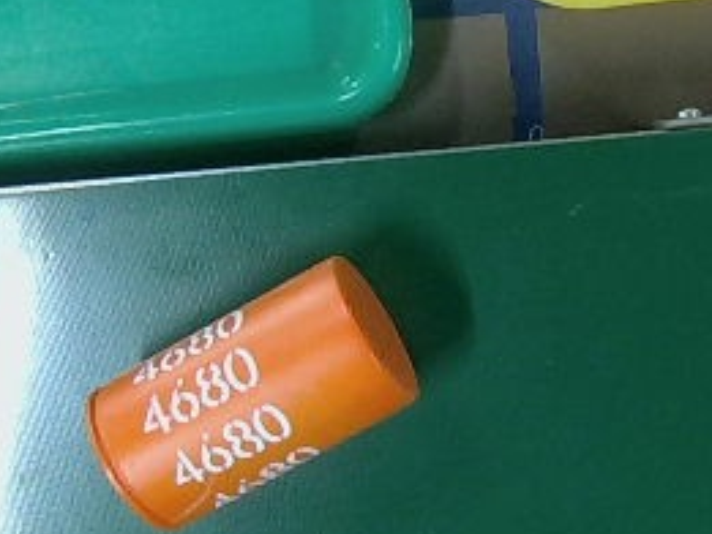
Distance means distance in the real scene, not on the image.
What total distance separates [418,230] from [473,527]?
0.297ft

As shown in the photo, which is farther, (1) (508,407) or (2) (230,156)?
(2) (230,156)

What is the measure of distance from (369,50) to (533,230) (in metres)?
0.09

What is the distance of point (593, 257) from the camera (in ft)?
1.19

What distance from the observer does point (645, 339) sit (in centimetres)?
36.3

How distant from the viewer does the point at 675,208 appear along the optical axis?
35.8 centimetres

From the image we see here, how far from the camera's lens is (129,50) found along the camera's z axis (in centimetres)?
44.0

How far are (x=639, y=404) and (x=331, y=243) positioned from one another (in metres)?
0.10

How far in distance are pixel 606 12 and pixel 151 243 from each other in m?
0.17

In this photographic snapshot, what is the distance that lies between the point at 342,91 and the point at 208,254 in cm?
7.3

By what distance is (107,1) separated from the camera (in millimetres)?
439

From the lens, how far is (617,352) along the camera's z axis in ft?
1.20

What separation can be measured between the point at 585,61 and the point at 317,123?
9.1 cm

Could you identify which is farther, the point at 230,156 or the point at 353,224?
the point at 230,156

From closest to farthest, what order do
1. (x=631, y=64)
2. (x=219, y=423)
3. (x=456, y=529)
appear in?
(x=219, y=423) < (x=456, y=529) < (x=631, y=64)

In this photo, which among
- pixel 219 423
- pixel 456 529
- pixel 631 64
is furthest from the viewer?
pixel 631 64

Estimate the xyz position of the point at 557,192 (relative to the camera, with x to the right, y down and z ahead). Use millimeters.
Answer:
(57, -22, 361)

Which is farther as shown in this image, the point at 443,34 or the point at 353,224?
the point at 443,34

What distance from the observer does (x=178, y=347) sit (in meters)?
0.36

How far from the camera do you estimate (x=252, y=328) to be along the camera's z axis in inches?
13.89

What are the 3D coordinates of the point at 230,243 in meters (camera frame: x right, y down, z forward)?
(-0.035, -0.006, 0.376)

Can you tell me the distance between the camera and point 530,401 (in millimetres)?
370

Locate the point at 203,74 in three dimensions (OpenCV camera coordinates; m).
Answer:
(-0.049, -0.062, 0.438)
